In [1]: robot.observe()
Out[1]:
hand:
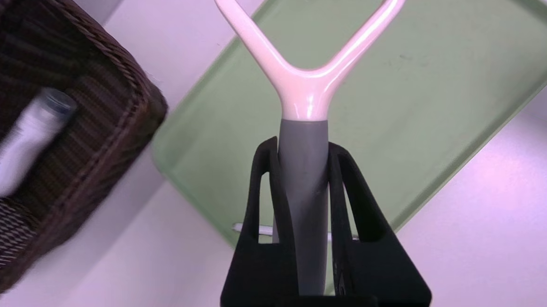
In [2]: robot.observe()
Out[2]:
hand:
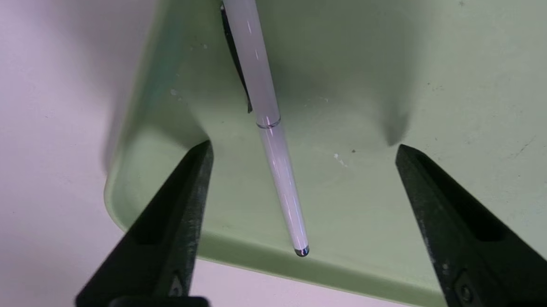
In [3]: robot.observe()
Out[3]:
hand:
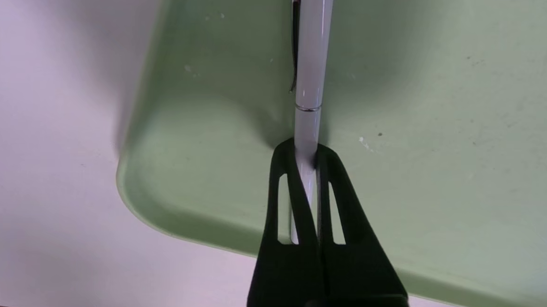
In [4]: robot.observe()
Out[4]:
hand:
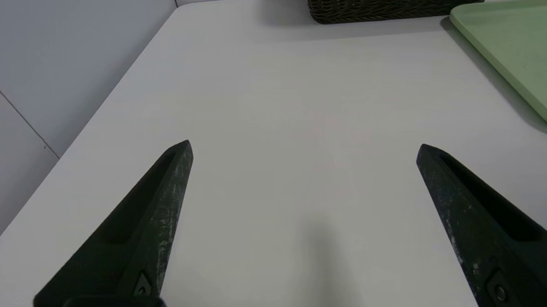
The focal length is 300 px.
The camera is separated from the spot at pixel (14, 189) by 0.256 metres.
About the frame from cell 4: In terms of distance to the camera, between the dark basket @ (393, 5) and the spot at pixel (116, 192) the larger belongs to the dark basket @ (393, 5).
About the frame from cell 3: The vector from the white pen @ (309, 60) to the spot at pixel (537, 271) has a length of 0.212 metres.
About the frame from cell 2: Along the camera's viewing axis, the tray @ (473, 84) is 0.113 metres out.
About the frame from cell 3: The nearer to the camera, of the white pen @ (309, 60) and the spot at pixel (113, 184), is the white pen @ (309, 60).
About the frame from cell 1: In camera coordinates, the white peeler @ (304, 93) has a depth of 0.089 metres.
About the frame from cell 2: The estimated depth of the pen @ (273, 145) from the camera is 0.120 metres.
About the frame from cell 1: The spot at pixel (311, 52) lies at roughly 0.333 metres from the camera.
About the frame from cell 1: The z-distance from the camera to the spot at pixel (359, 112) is 0.316 metres.
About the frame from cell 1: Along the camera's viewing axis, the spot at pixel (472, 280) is 0.280 metres out.
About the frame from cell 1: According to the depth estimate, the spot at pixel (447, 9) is 0.301 metres from the camera.
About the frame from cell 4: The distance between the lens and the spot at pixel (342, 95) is 0.305 metres.
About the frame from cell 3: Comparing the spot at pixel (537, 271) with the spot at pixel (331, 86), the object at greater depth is the spot at pixel (537, 271).
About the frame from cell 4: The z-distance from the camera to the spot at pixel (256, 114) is 0.299 metres.
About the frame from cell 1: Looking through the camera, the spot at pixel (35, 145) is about 0.365 metres away.
